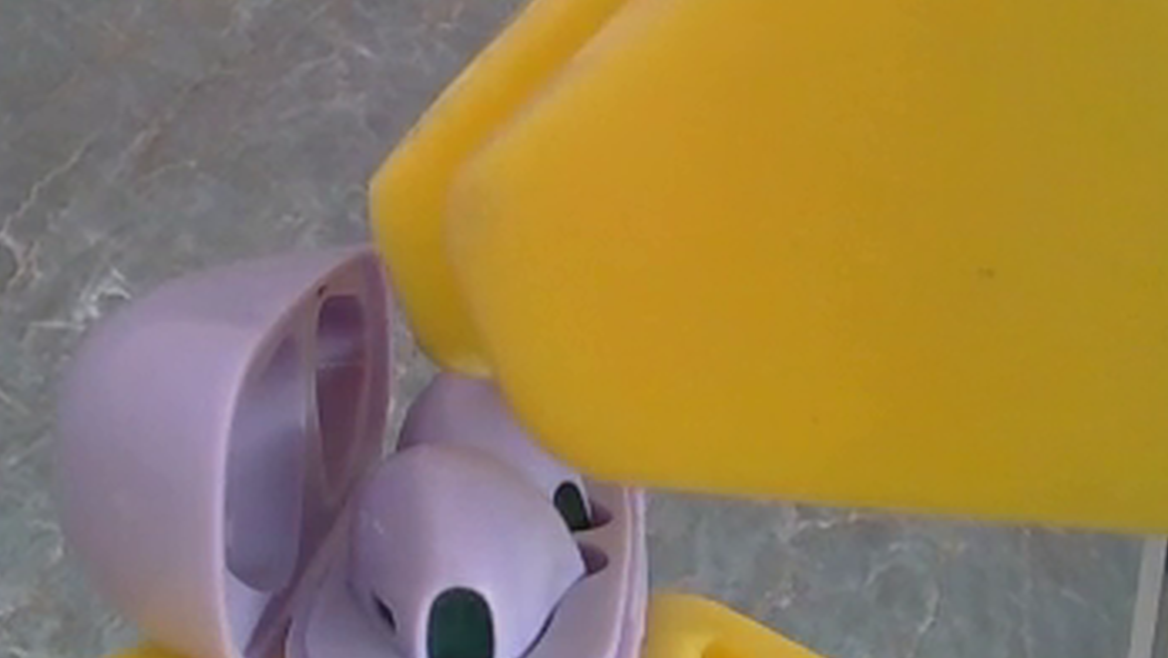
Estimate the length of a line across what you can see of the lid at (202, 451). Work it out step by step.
True size: about 2.5 cm
Edge pixels: (121, 612), (304, 253)
Apparent size = sqrt((304 - 121)^2 + (612 - 253)^2) = 403 px
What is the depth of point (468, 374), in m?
0.09
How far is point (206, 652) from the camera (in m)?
0.07
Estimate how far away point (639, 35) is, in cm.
5.3
